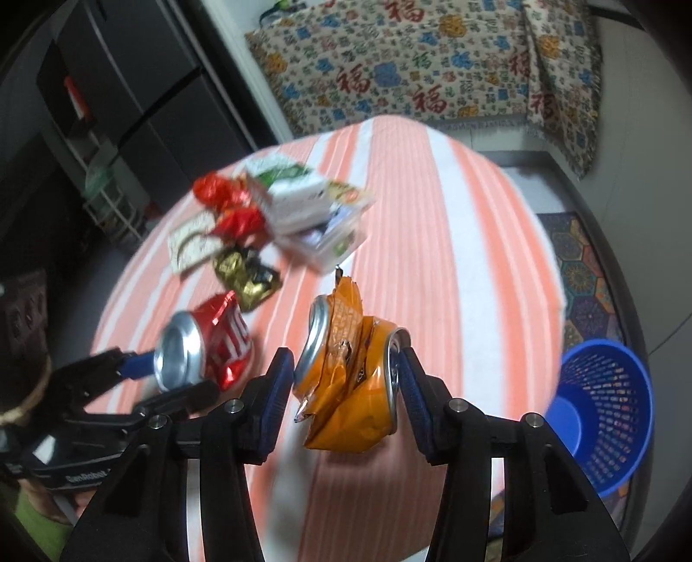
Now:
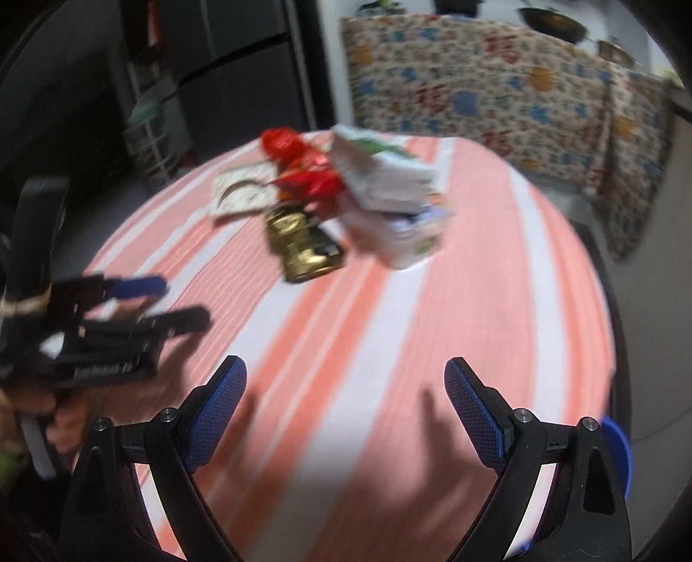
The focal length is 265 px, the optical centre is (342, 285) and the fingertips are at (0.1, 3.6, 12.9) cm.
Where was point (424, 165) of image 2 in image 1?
[320, 175]
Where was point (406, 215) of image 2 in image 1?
[317, 226]
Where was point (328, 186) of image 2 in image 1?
[252, 221]
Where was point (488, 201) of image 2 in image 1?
[406, 175]
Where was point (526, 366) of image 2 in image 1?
[453, 332]
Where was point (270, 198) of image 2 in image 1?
[216, 242]
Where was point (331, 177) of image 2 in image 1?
[254, 212]
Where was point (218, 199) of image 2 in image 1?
[175, 257]
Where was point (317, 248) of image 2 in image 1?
[254, 279]
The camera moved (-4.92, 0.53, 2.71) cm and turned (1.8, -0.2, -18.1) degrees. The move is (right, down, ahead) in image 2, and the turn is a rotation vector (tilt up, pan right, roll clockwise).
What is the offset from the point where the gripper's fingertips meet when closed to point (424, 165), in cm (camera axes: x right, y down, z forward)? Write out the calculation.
Match in image 1: (320, 175)
Lens distortion: too large to triangulate
Estimated depth ≈ 15.2 cm
Right of the camera ≈ 5.2 cm
Down from the camera ≈ -7.8 cm
Offset = (right, down, depth) − fingertips = (5.2, -7.8, 15.2) − (0.1, 3.6, 12.9) = (5.1, -11.4, 2.3) cm
Between the fingers? no
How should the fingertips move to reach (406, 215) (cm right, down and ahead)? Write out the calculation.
Match in image 1: (317, 226)
Lens distortion: small
Corrected for the turn = (317, 226) rotated by (-1.8, 0.2, 18.1) degrees = (336, 230)
Shift in x = 336 − 406 = -70 px
Pixels from centre = 336 − 342 = -6 px
Depth = (focal length × move right − pixels from centre × move ahead) / shift = (265 × (-4.92) − (-6) × 2.71) / (-70) = (-1303.8 − (-16.26)) / (-70) = -1287.54 / (-70) = 18.4 cm
Right of the camera ≈ 4.6 cm
Down from the camera ≈ -5.1 cm
Offset = (right, down, depth) − fingertips = (4.6, -5.1, 18.4) − (0.1, 3.6, 12.9) = (4.5, -8.7, 5.5) cm
Between the fingers? no
